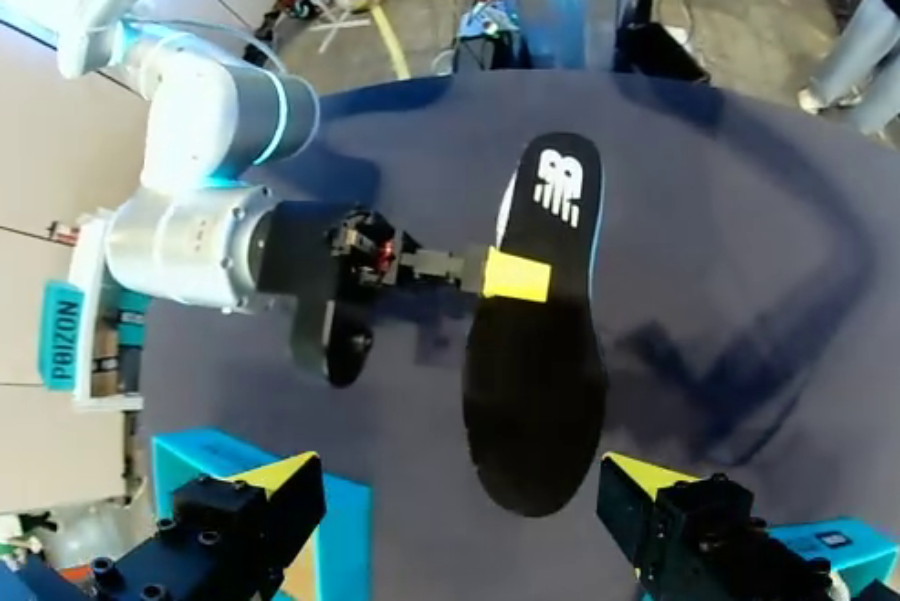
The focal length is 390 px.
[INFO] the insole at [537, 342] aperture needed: 7.2 cm
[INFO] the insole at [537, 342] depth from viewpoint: 22.2 cm
